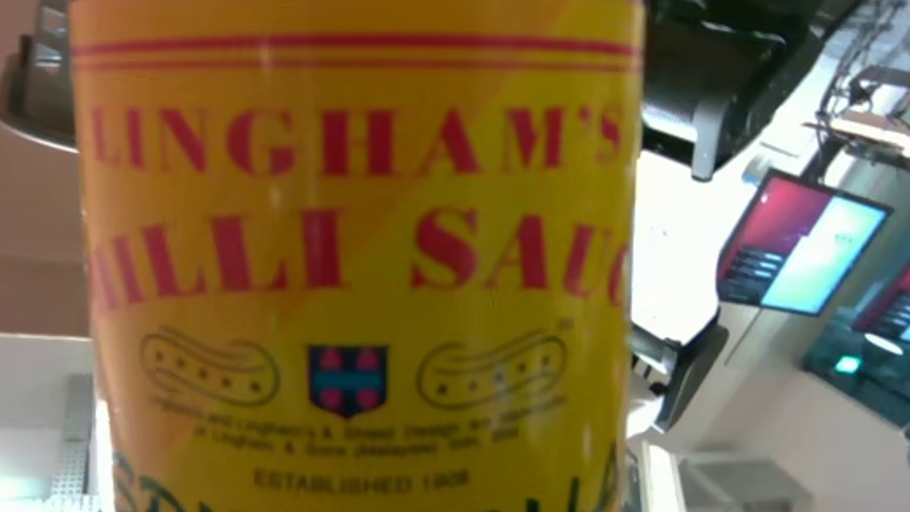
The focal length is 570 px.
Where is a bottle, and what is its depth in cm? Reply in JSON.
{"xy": [357, 131], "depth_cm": 4.7}
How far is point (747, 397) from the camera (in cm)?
330.9
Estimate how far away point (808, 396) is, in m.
3.241
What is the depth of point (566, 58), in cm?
5.1
